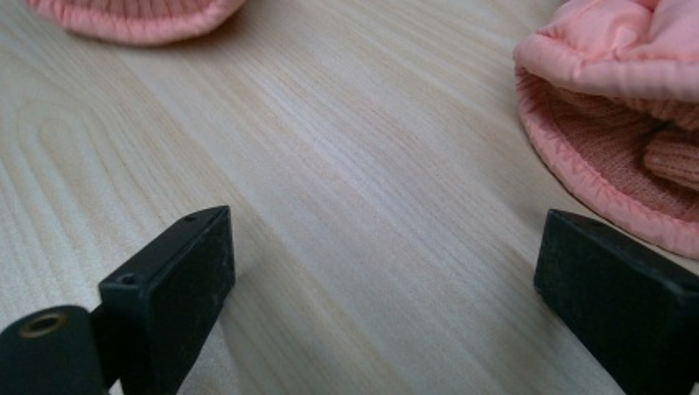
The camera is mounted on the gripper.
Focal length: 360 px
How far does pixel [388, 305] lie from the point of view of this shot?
9.8 cm
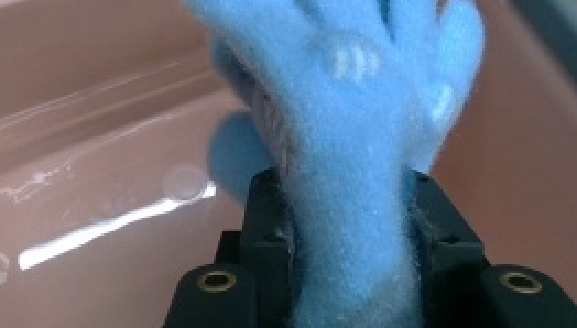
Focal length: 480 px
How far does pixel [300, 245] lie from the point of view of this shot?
8.2 cm
